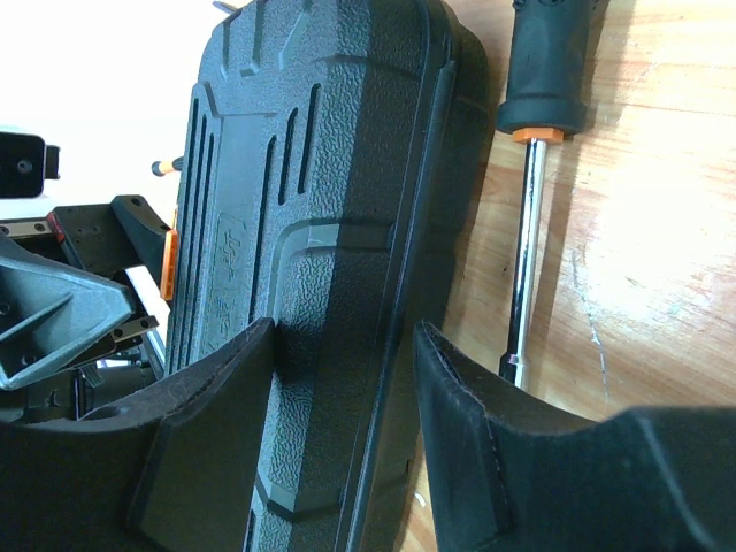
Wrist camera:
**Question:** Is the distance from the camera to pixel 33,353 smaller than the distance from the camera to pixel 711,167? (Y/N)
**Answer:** N

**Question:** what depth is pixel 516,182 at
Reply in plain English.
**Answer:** Pixel 516,182 is at a depth of 15.1 centimetres.

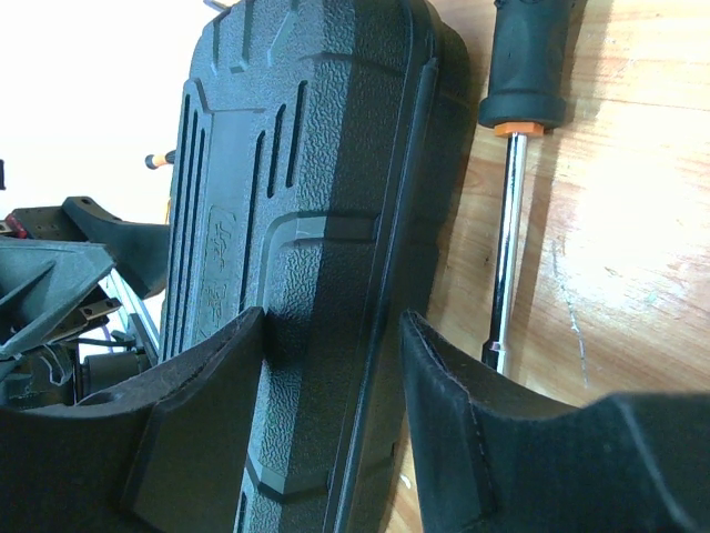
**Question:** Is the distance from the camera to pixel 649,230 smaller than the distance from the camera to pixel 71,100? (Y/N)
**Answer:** Y

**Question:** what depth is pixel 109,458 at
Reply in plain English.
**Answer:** Pixel 109,458 is at a depth of 5.3 centimetres.

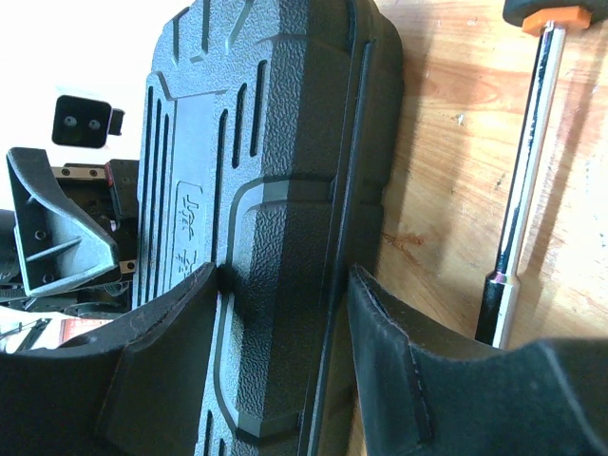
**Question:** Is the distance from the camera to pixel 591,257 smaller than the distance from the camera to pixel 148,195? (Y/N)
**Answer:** Y

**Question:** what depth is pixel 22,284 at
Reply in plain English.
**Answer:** Pixel 22,284 is at a depth of 33.7 centimetres.

